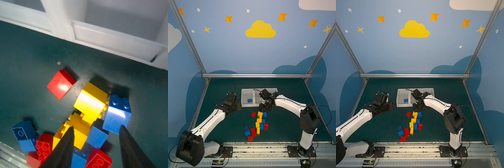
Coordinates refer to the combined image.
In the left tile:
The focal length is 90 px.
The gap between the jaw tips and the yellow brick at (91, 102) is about 0.044 metres.
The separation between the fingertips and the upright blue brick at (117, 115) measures 0.049 metres.
